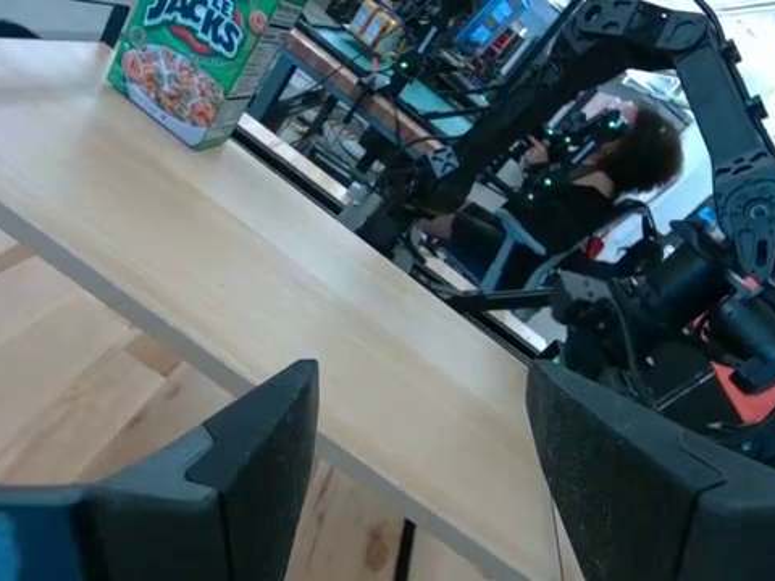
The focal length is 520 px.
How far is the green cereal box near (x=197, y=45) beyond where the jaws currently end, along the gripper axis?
around 24.2 cm

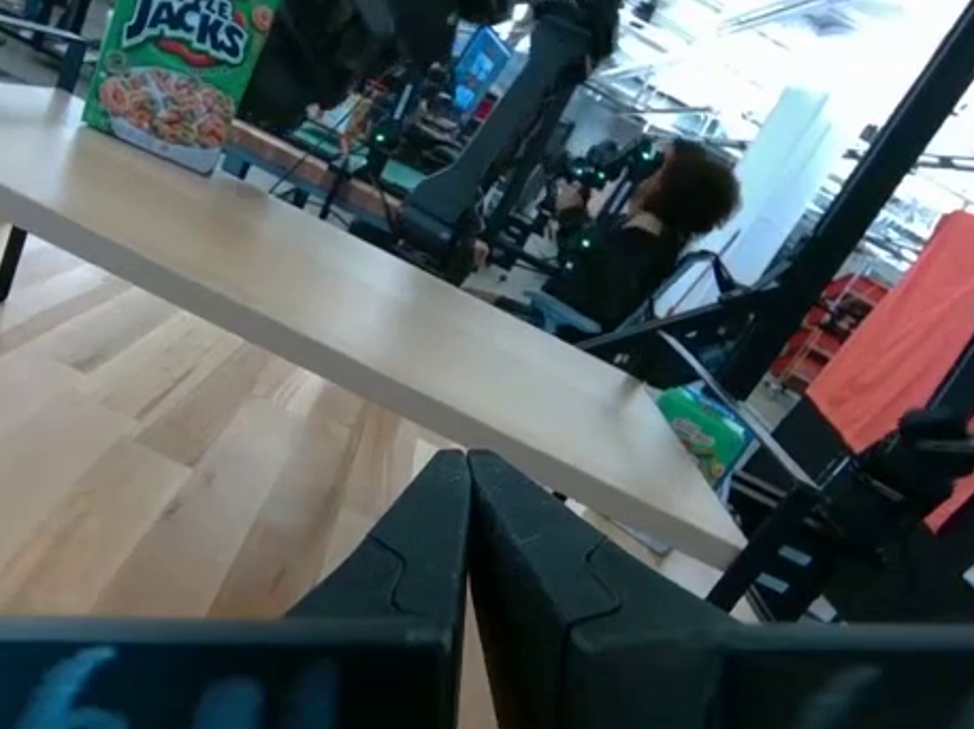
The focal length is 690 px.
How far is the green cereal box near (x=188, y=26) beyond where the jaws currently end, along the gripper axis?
around 29.2 cm

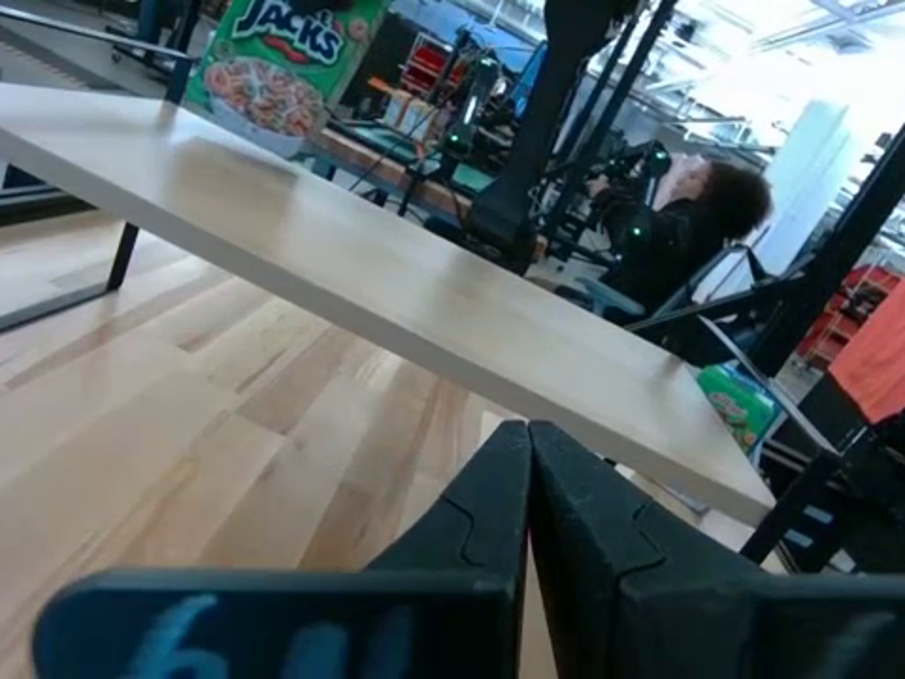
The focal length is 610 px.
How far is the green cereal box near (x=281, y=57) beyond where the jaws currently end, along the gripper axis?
around 29.2 cm

